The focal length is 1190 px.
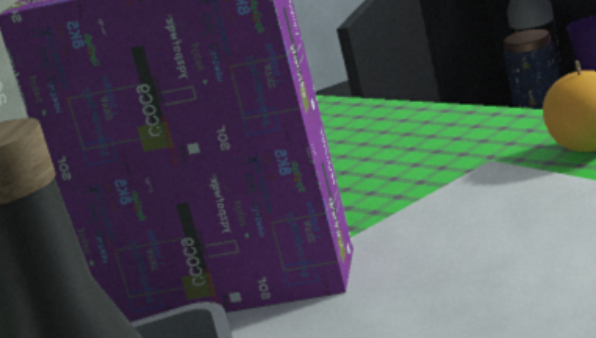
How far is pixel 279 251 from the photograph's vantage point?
0.730m

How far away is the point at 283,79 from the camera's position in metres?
0.689

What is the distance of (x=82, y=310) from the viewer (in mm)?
374

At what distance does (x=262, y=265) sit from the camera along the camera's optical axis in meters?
0.735

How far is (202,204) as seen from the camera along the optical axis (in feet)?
2.377

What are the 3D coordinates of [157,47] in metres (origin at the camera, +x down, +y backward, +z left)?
(-0.070, -0.691, 0.082)

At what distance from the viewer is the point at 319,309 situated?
0.725m

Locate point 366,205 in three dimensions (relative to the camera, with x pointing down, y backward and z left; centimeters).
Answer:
(2.7, -86.3, -5.0)

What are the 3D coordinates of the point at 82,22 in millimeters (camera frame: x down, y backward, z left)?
(-85, -691, 125)

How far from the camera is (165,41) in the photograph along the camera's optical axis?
2.261ft

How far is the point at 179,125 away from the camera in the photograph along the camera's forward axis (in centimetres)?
70.8

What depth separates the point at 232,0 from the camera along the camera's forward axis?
675mm

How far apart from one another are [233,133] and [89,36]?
0.331 feet
